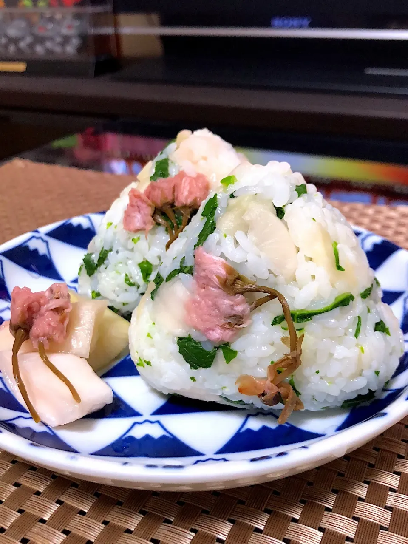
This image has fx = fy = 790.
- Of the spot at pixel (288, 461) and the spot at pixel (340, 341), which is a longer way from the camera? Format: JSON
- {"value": "spot at pixel (340, 341)"}
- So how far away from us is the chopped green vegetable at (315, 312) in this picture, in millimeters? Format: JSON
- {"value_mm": 226}
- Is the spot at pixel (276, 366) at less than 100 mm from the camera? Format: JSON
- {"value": false}
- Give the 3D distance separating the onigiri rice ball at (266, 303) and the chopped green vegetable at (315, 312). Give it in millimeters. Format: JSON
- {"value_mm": 14}
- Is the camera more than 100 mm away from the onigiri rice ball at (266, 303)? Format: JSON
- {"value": true}
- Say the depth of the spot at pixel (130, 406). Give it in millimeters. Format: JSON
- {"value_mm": 250}
